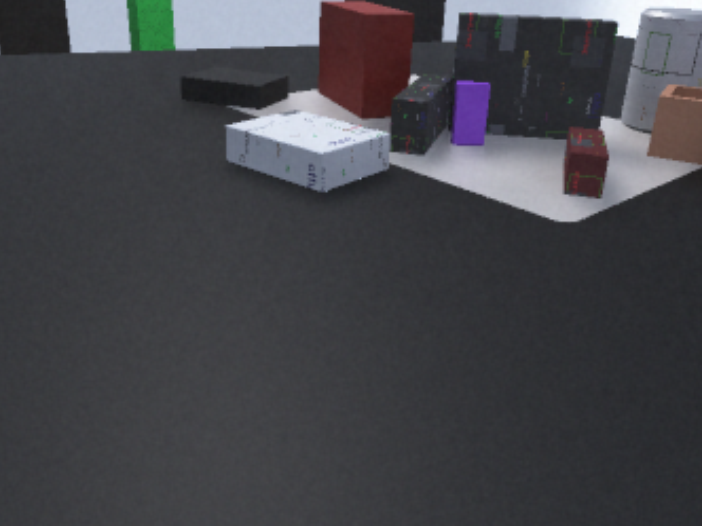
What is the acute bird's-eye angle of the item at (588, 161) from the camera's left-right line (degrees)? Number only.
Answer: 75
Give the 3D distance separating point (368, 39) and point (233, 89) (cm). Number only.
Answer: 15
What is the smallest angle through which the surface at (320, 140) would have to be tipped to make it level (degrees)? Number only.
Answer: 1
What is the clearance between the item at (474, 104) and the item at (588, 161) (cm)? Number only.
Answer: 7
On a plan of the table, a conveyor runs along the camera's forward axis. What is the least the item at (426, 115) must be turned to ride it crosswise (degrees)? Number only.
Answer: 73
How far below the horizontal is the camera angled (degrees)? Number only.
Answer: 26
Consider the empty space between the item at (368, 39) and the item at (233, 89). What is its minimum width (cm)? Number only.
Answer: 4
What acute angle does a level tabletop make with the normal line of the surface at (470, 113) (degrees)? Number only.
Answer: 0
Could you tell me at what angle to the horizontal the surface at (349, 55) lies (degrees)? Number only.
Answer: 90
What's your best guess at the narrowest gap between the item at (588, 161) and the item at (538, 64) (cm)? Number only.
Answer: 8
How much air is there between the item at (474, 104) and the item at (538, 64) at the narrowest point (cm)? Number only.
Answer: 3
